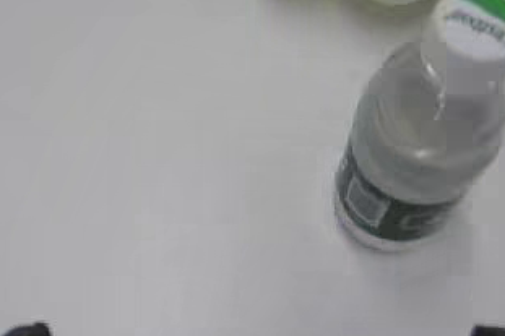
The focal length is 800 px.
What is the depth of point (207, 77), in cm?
44.6
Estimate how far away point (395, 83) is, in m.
0.30
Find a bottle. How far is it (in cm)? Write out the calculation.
Pixel: (431, 116)
Opposite edges: (377, 72), (490, 162)
Span in pixels = √((490 - 377)² + (162 - 72)²) = 144 px
Actual span ≈ 5.8 cm
Depth = focal length × actual span / span in pixels = 800 × 5.8 / 144 = 32.2 cm
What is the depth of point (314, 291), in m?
0.40
